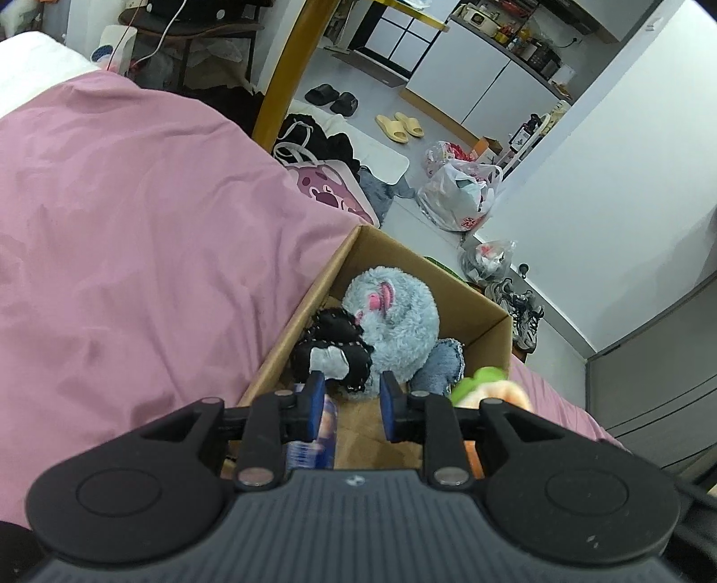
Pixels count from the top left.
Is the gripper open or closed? The gripper is open.
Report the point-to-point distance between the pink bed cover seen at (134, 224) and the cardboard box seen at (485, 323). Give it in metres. 0.332 metres
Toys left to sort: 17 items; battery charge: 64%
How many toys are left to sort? 17 items
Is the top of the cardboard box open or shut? Open at the top
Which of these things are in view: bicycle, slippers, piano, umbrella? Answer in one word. Slippers
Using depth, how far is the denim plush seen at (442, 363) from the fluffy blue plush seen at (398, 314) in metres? 0.059 metres
